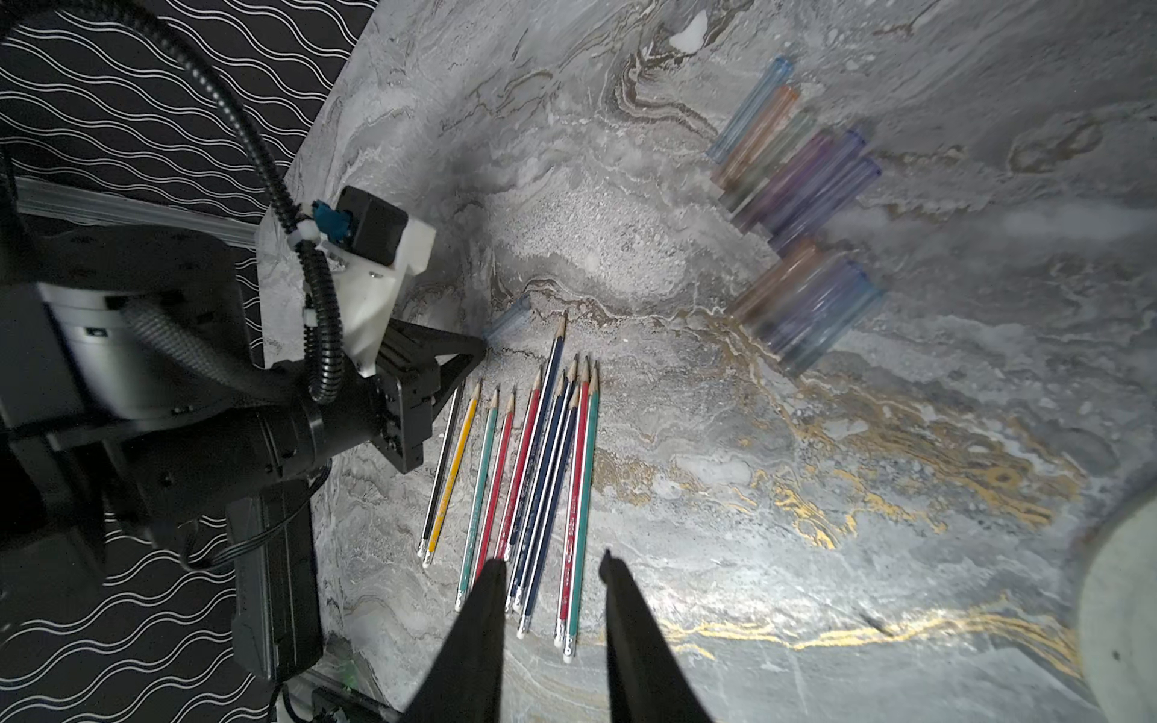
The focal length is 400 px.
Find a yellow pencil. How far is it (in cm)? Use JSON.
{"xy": [476, 395], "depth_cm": 33.4}
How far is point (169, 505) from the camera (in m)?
0.188
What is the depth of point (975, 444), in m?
0.149
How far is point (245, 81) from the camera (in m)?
0.556
